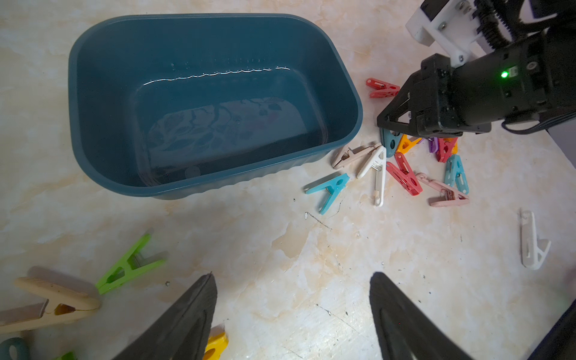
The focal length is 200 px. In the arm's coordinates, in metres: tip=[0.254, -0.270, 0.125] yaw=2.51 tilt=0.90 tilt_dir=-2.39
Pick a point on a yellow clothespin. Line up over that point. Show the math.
Yellow clothespin: at (215, 345)
Going straight down, the gripper lands at: (262, 276)
Gap right in the picture ≈ -0.037 m
Gap up in the picture ≈ -0.046 m
Picture right, in the arm's axes = (cos(yaw), sin(yaw)) = (cos(2.51), sin(2.51)) = (-0.807, 0.590)
Picture up, in the arm's axes = (-sin(yaw), cos(yaw)) = (-0.590, -0.807)
Move = gap right × picture right + gap up × picture up = -0.037 × (-0.807, 0.590) + (-0.046) × (-0.590, -0.807) = (0.057, 0.015) m
New position = tip + move = (0.254, -0.270) + (0.057, 0.015) = (0.311, -0.255) m
Distance to move = √(0.057² + 0.015²) = 0.059 m
Lined up already (within 0.02 m)? 0.059 ≥ 0.02, so no
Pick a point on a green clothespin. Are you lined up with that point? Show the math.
Green clothespin: at (131, 264)
Going straight down, the gripper lands at: (262, 276)
Gap right in the picture ≈ -0.112 m
Gap up in the picture ≈ 0.011 m
Picture right, in the arm's axes = (cos(yaw), sin(yaw)) = (cos(2.51), sin(2.51)) = (-0.807, 0.590)
Picture up, in the arm's axes = (-sin(yaw), cos(yaw)) = (-0.590, -0.807)
Move = gap right × picture right + gap up × picture up = -0.112 × (-0.807, 0.590) + 0.011 × (-0.590, -0.807) = (0.084, -0.075) m
New position = tip + move = (0.254, -0.270) + (0.084, -0.075) = (0.338, -0.345) m
Distance to move = √(0.084² + (-0.075)²) = 0.113 m
Lined up (within 0.02 m)? 0.113 ≥ 0.02, so no
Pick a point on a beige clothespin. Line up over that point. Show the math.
Beige clothespin: at (53, 302)
Going straight down, the gripper lands at: (262, 276)
Gap right in the picture ≈ -0.154 m
Gap up in the picture ≈ -0.013 m
Picture right, in the arm's axes = (cos(yaw), sin(yaw)) = (cos(2.51), sin(2.51)) = (-0.807, 0.590)
Picture up, in the arm's axes = (-sin(yaw), cos(yaw)) = (-0.590, -0.807)
Move = gap right × picture right + gap up × picture up = -0.154 × (-0.807, 0.590) + (-0.013) × (-0.590, -0.807) = (0.132, -0.080) m
New position = tip + move = (0.254, -0.270) + (0.132, -0.080) = (0.386, -0.350) m
Distance to move = √(0.132² + (-0.080)²) = 0.154 m
Lined up already (within 0.02 m)? 0.154 ≥ 0.02, so no
